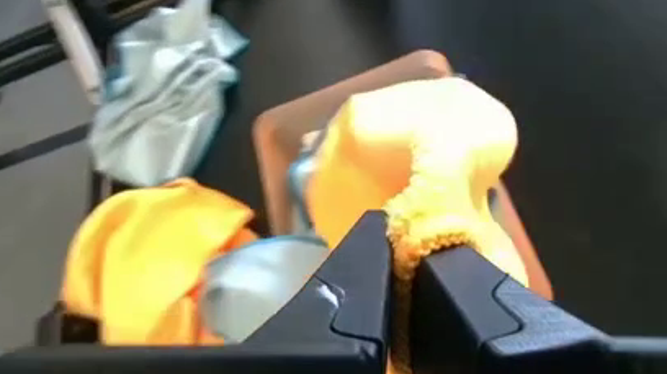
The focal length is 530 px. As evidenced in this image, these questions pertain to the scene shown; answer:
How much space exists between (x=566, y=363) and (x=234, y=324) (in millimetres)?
395

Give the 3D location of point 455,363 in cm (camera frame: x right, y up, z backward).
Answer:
(1.6, -2.3, -7.0)

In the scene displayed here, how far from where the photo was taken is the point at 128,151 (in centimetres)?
62.3

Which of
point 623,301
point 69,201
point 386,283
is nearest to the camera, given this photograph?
point 386,283

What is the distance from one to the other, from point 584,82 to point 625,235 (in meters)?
0.158

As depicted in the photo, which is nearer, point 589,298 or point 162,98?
point 589,298

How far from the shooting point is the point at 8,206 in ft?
6.569

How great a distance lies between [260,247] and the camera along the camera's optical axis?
436 millimetres

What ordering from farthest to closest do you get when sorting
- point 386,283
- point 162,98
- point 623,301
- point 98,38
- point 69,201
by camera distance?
point 69,201, point 98,38, point 162,98, point 623,301, point 386,283

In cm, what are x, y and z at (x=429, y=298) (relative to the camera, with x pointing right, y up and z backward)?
(1.4, -1.7, -8.1)

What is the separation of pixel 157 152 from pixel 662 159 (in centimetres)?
50.7

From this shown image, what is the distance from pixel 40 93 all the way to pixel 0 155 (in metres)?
0.312

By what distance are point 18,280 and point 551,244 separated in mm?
1857

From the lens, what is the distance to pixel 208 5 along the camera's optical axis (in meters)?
0.688

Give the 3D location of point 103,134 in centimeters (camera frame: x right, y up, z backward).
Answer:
(-27.3, 6.3, -64.0)

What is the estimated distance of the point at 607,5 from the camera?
1.738ft

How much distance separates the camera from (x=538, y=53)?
530mm

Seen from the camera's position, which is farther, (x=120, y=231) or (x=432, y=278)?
(x=120, y=231)

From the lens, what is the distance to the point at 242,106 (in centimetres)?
62.3

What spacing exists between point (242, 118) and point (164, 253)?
0.180 metres

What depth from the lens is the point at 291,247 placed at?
1.406ft

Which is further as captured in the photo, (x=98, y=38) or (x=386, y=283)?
(x=98, y=38)

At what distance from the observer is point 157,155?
1.981 ft
